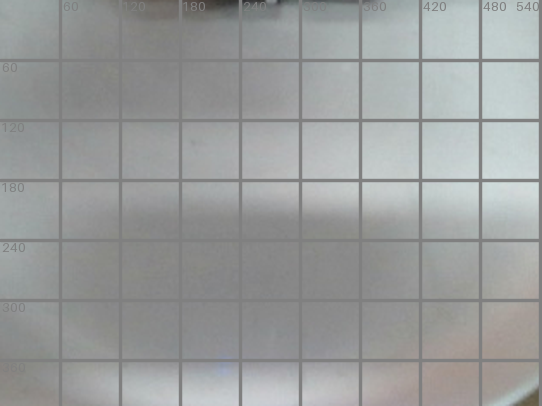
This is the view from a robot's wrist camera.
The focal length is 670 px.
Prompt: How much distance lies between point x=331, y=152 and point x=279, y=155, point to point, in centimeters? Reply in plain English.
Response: The direct distance between point x=331, y=152 and point x=279, y=155 works out to 1.1 centimeters.

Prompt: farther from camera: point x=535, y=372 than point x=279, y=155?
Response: no

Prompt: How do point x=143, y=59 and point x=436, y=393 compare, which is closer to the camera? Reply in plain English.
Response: For point x=143, y=59 versus point x=436, y=393, closer to the camera is point x=436, y=393.

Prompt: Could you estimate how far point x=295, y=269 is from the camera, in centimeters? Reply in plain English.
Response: Measured from the camera, point x=295, y=269 is 13.4 centimeters away.

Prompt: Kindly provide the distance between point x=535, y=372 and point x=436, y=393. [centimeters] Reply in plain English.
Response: The straight-line distance between point x=535, y=372 and point x=436, y=393 is 1.6 centimeters.

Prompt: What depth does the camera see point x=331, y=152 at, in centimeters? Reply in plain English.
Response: From where the picture was taken, point x=331, y=152 is about 14.1 centimeters away.

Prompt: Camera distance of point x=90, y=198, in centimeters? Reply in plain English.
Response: As far as I can tell, point x=90, y=198 is 13.3 centimeters from the camera.

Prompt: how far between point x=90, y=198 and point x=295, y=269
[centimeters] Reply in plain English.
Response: Measured in 3D, the distance from point x=90, y=198 to point x=295, y=269 is 4.3 centimeters.

